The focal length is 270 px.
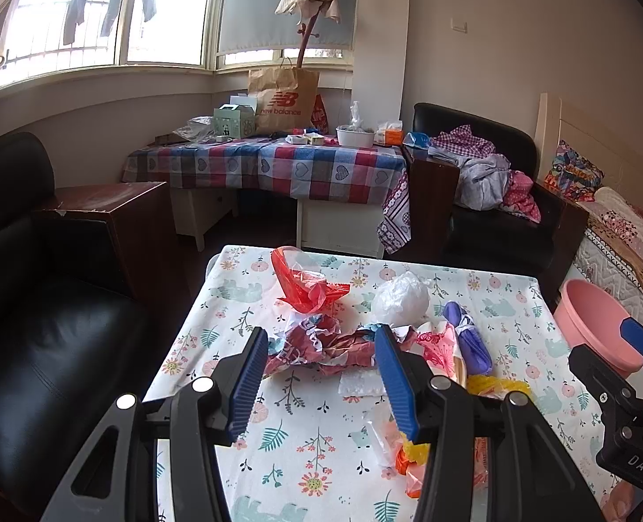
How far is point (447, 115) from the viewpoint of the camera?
3.991 feet

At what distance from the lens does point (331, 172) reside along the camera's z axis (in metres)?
0.976

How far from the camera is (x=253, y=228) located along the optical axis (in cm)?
152.0

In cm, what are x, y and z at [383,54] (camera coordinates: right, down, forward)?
(33.9, -114.1, 115.8)

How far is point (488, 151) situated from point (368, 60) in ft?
2.676

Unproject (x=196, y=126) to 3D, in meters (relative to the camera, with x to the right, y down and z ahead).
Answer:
(-0.606, -0.653, 1.111)

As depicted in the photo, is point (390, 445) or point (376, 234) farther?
point (376, 234)

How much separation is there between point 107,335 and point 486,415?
562mm

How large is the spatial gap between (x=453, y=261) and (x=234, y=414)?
3.572 feet

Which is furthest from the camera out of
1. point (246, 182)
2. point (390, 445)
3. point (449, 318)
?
point (246, 182)

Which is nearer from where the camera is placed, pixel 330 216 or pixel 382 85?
pixel 330 216

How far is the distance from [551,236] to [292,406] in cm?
129.2

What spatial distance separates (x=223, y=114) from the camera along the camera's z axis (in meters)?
1.153

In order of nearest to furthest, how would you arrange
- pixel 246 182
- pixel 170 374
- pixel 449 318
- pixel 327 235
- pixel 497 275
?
pixel 170 374 < pixel 449 318 < pixel 497 275 < pixel 246 182 < pixel 327 235

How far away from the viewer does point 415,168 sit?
880 millimetres

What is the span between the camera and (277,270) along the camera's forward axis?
283mm

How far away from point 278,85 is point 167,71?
2.144 ft

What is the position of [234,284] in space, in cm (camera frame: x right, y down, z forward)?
(-11.4, 3.1, 34.6)

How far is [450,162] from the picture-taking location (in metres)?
0.929

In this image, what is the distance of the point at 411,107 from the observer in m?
1.355

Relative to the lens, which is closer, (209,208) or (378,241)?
(378,241)

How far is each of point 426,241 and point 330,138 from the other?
0.613 meters

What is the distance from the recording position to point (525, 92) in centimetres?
110.0
